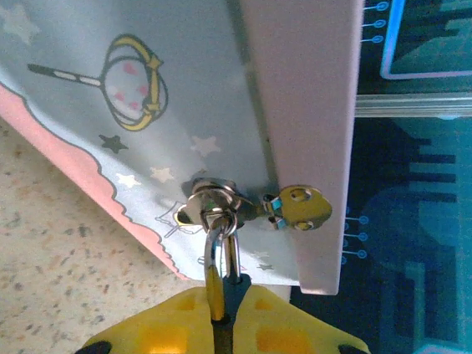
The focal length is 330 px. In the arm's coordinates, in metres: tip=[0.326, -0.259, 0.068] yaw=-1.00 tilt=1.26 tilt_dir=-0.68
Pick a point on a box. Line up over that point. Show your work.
Box: pixel (110, 112)
Where the gripper would land: (67, 277)
Offset right in the image: about -0.022 m, ignoring height (the point only appears right of the landing spot because of the viewpoint)
Offset up in the image: about 0.055 m
Image right, in the arm's axes = (cos(yaw), sin(yaw)) = (cos(-1.00), sin(-1.00)) = (0.540, -0.841)
Image up, in the arm's axes = (-sin(yaw), cos(yaw)) = (0.841, 0.540)
Move = offset right * image right + offset up * image up = -0.022 * (0.540, -0.841) + 0.055 * (0.841, 0.540) = (0.034, 0.048) m
Goal = tip + move = (0.326, -0.259) + (0.034, 0.048) = (0.360, -0.211) m
Distance to move = sqrt(0.034^2 + 0.048^2) = 0.059 m
Lined up to begin with (within 0.02 m)? 0.059 >= 0.02, so no
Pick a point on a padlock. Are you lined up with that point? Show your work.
Padlock: pixel (213, 253)
Where the gripper would land: (67, 277)
Offset right in the image: about -0.009 m, ignoring height (the point only appears right of the landing spot because of the viewpoint)
Offset up in the image: about 0.020 m
Image right, in the arm's axes = (cos(yaw), sin(yaw)) = (cos(-1.00), sin(-1.00)) = (0.540, -0.841)
Image up, in the arm's axes = (-sin(yaw), cos(yaw)) = (0.841, 0.540)
Move = offset right * image right + offset up * image up = -0.009 * (0.540, -0.841) + 0.020 * (0.841, 0.540) = (0.012, 0.018) m
Goal = tip + move = (0.326, -0.259) + (0.012, 0.018) = (0.338, -0.241) m
Distance to move = sqrt(0.012^2 + 0.018^2) = 0.022 m
Lined up (within 0.02 m)? 0.022 >= 0.02, so no
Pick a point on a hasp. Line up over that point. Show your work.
Hasp: pixel (208, 200)
Where the gripper would land: (67, 277)
Offset right in the image: about -0.002 m
Offset up in the image: about 0.032 m
Image right, in the arm's axes = (cos(yaw), sin(yaw)) = (cos(-1.00), sin(-1.00)) = (0.540, -0.841)
Image up, in the arm's axes = (-sin(yaw), cos(yaw)) = (0.841, 0.540)
Move = offset right * image right + offset up * image up = -0.002 * (0.540, -0.841) + 0.032 * (0.841, 0.540) = (0.026, 0.019) m
Goal = tip + move = (0.326, -0.259) + (0.026, 0.019) = (0.352, -0.240) m
Distance to move = sqrt(0.026^2 + 0.019^2) = 0.032 m
Lined up to begin with (within 0.02 m)? 0.032 >= 0.02, so no
